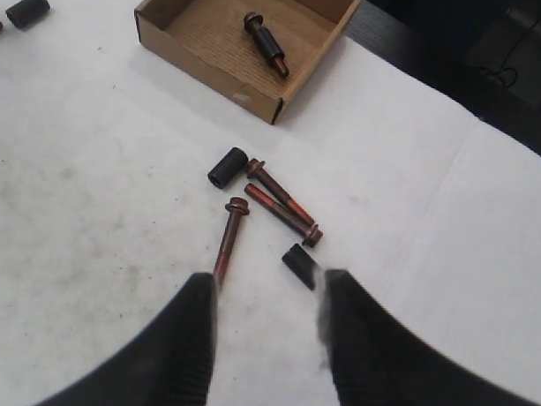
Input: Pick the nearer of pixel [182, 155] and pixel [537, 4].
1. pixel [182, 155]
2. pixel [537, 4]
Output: 1
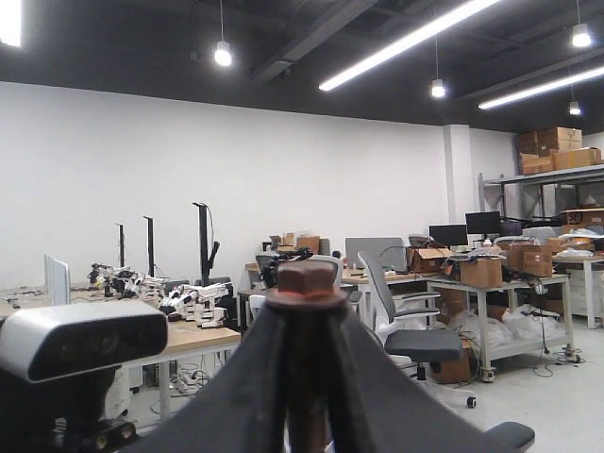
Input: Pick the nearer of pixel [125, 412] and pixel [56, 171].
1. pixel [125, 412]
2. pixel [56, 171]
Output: 1
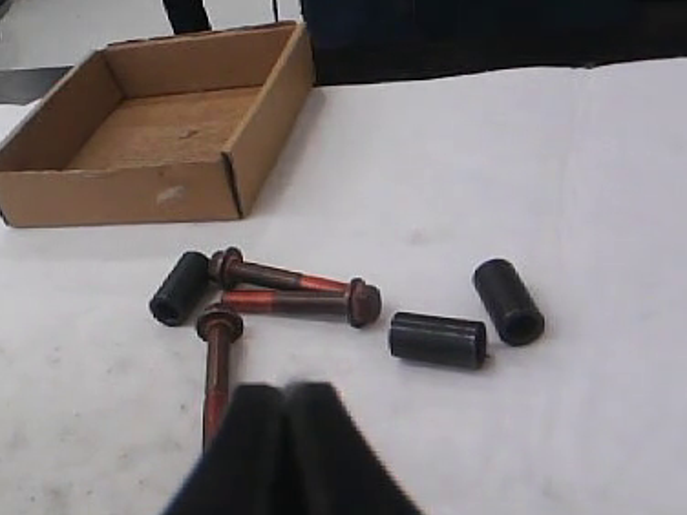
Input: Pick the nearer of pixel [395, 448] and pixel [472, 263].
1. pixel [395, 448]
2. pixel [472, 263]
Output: 1
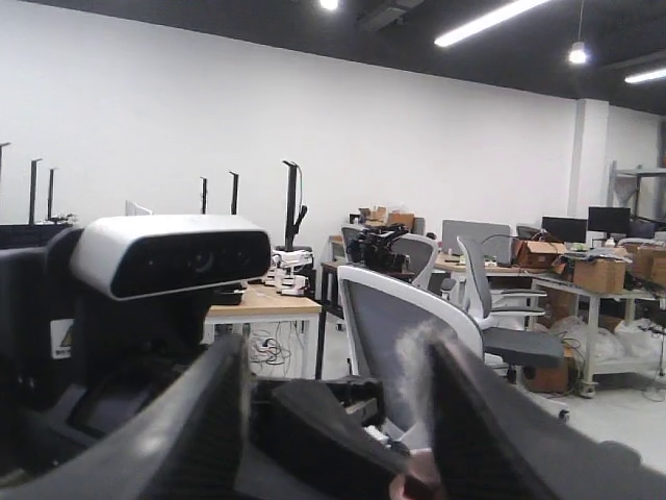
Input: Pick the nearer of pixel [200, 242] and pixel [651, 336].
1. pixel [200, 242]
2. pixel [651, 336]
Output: 1
